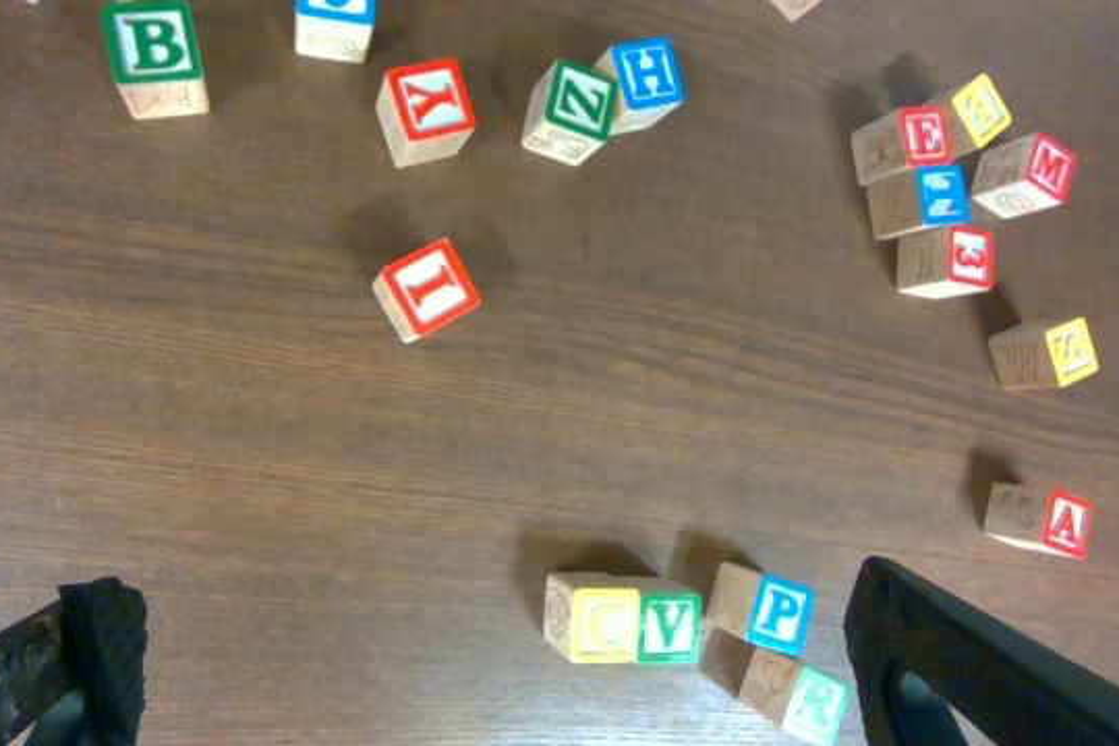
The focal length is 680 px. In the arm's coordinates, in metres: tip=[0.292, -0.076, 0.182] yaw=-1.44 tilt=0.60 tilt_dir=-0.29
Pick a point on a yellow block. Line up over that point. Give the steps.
Yellow block: pixel (979, 104)
Spot straight below the gripper: (347, 492)
Gap right in the image: about 0.321 m
Gap up in the image: about 0.201 m
Image right, in the arm's axes = (cos(yaw), sin(yaw)) = (cos(-1.44), sin(-1.44)) = (0.130, -0.991)
Image up, in the arm's axes = (-sin(yaw), cos(yaw)) = (0.991, 0.130)
Move = gap right * image right + gap up * image up = 0.321 * (0.130, -0.991) + 0.201 * (0.991, 0.130) = (0.241, -0.292) m
New position = tip + move = (0.292, -0.076) + (0.241, -0.292) = (0.533, -0.368) m
Distance to move = sqrt(0.241^2 + (-0.292)^2) = 0.379 m
Lined up before the move (within 0.02 m)? 0.379 >= 0.02, so no
